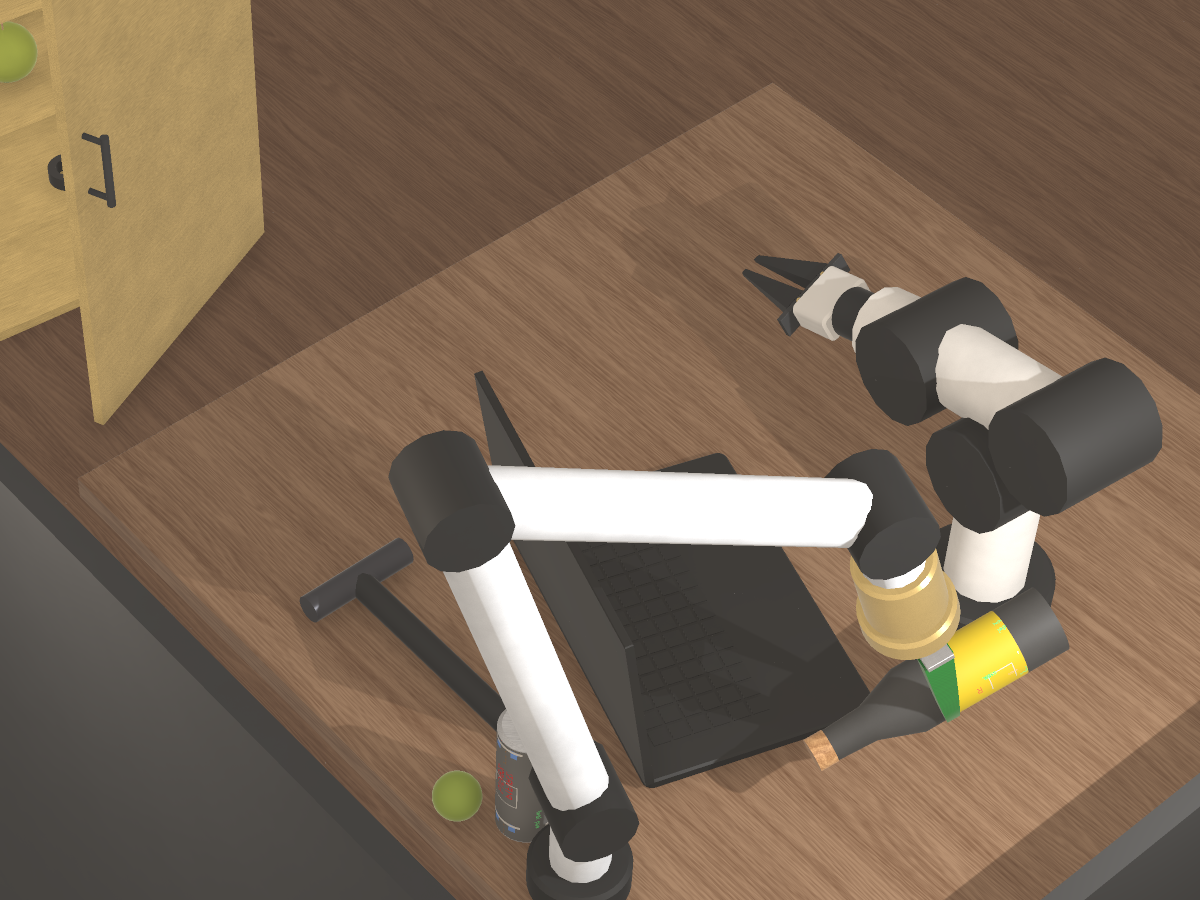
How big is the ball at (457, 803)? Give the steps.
True size ≈ 4.2 cm
Opposite edges: (457, 771), (457, 821)
Apparent size = 821 − 771 = 50 px
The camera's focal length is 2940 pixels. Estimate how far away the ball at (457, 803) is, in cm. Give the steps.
Distance = focal length × true size ÷ apparent size = 2940 × 4.2 ÷ 50 = 247.0 cm
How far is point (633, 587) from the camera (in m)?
2.671
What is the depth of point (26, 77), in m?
3.736
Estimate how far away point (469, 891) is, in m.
3.352
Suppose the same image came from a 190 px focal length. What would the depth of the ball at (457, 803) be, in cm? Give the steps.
Distance = focal length × true size ÷ apparent size = 190 × 4.2 ÷ 50 = 16.0 cm
